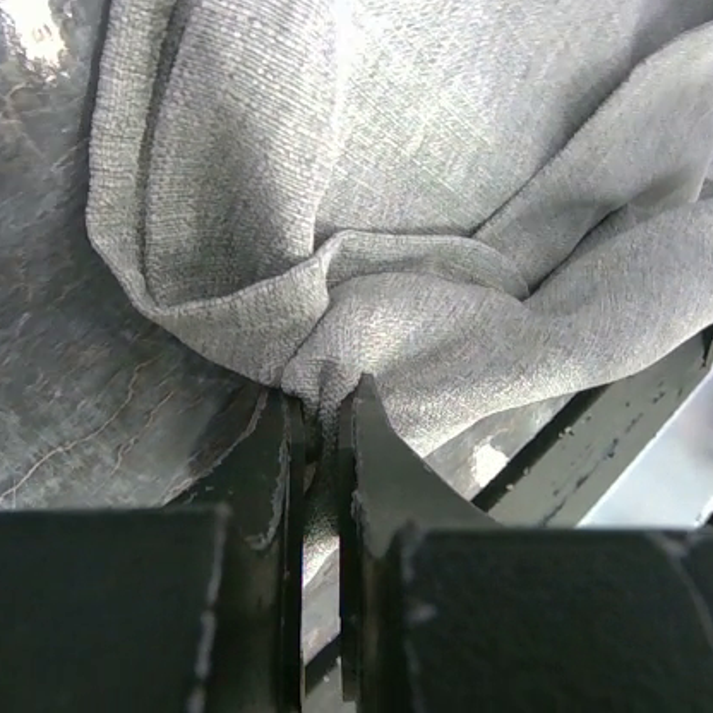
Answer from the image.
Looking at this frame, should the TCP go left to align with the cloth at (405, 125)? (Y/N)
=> N
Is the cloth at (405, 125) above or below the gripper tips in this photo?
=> above
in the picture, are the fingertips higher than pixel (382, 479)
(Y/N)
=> Y
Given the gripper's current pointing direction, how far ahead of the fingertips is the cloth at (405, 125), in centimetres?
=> 4.7cm
